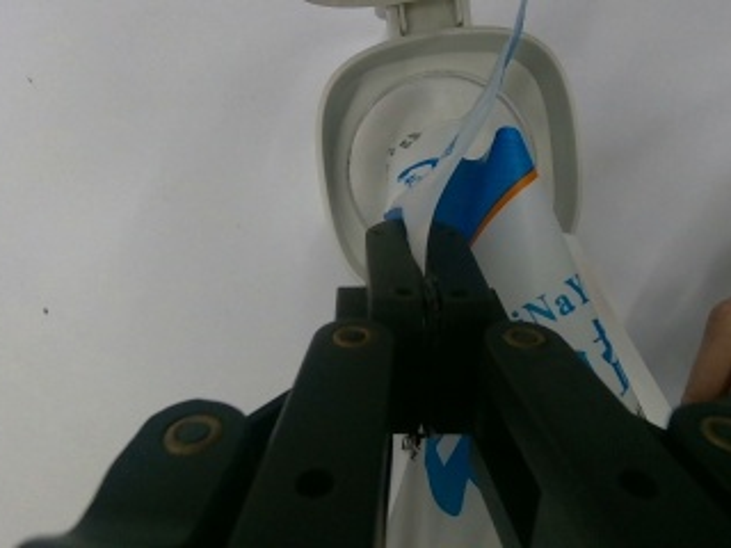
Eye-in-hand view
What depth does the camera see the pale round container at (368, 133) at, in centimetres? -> 15.5 centimetres.
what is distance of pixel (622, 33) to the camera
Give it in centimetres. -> 23.0 centimetres.
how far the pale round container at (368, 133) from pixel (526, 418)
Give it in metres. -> 0.114 metres.
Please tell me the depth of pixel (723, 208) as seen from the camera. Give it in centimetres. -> 24.4 centimetres.
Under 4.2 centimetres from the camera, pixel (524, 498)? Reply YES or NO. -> NO.
